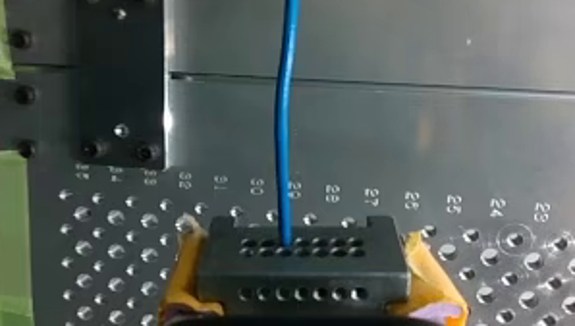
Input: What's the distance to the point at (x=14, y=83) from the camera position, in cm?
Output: 32
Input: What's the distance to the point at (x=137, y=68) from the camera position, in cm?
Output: 30
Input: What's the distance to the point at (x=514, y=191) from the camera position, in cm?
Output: 28
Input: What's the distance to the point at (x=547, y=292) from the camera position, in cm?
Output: 28
